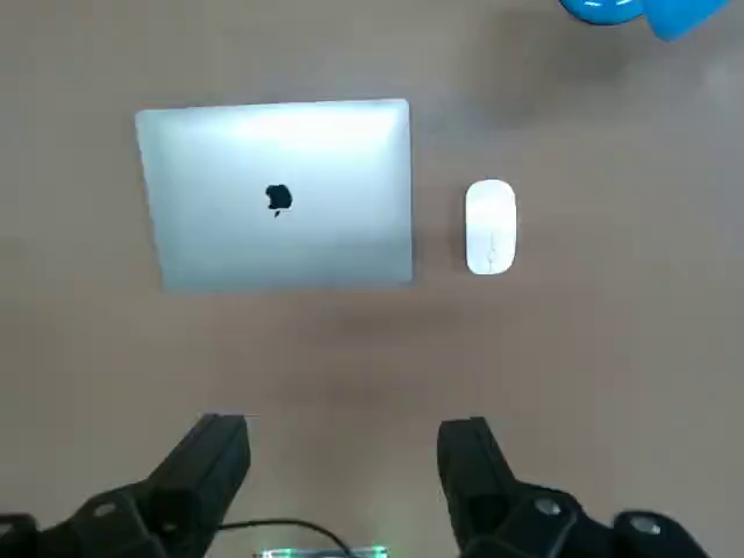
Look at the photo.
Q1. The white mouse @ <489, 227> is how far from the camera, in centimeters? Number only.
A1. 52.6

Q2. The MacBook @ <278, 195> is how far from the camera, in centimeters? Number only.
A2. 52.0

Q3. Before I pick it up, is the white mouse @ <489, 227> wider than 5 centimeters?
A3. Yes

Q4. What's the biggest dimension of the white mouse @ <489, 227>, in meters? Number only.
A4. 0.112

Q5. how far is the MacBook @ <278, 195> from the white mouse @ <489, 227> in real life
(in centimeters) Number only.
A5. 24.9

